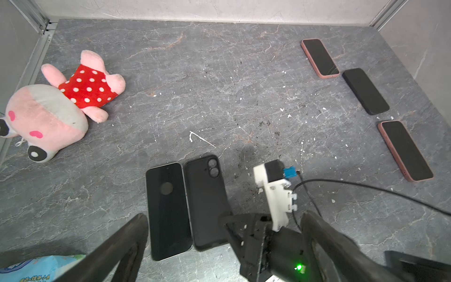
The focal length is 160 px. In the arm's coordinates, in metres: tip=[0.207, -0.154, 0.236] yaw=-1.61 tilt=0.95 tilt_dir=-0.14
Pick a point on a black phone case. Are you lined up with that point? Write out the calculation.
Black phone case: pixel (209, 206)
Spot straight below the gripper: (207, 221)
Gap right in the image ≈ 0.002 m
Gap up in the image ≈ 0.025 m
Image right, in the arm's axes = (cos(yaw), sin(yaw)) = (cos(-1.61), sin(-1.61)) = (-0.039, -0.999)
Image up, in the arm's axes = (-sin(yaw), cos(yaw)) = (0.999, -0.039)
Move = gap right * image right + gap up * image up = 0.002 * (-0.039, -0.999) + 0.025 * (0.999, -0.039) = (0.025, -0.003) m
Goal = tip + move = (0.207, -0.154) + (0.025, -0.003) = (0.232, -0.157) m
Length of the move = sqrt(0.025^2 + (-0.003)^2) = 0.025 m
Lined up (within 0.02 m)? 0.025 >= 0.02, so no
